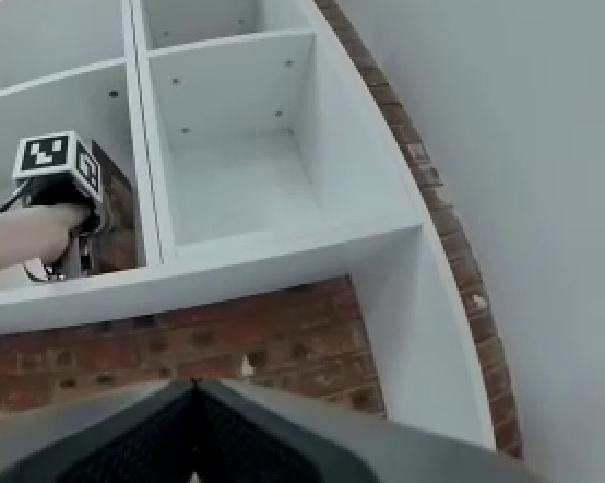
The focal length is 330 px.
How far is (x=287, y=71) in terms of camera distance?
0.511 m

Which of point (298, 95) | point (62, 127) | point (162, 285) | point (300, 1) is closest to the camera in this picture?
point (162, 285)

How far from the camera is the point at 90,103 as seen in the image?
0.412m

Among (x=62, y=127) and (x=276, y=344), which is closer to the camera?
(x=62, y=127)

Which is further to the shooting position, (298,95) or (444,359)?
(298,95)

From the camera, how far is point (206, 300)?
0.508 m

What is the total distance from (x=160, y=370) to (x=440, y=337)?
44.9cm

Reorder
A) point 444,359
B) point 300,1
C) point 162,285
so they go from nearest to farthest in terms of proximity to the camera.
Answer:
point 162,285, point 444,359, point 300,1

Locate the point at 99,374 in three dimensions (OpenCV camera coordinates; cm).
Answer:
(-35.3, 25.5, 50.2)

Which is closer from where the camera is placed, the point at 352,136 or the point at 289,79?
the point at 352,136

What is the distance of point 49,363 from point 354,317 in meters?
0.593

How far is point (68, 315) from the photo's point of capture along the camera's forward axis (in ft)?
1.250

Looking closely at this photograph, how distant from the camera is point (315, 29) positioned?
1.503ft

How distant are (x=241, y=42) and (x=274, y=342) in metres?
0.502

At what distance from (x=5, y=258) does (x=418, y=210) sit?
0.437m

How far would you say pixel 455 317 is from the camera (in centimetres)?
35.9

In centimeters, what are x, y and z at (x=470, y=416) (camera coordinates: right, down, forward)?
(19.1, 18.5, 34.5)

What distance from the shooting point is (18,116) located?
0.363 meters

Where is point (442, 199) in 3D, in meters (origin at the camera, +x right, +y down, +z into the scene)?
(0.325, -0.091, 0.781)

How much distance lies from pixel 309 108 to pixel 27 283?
61.0 cm

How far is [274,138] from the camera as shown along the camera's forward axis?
66.1 cm

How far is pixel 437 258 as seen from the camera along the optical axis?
37.4 centimetres

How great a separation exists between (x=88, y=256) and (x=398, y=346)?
16.93 inches
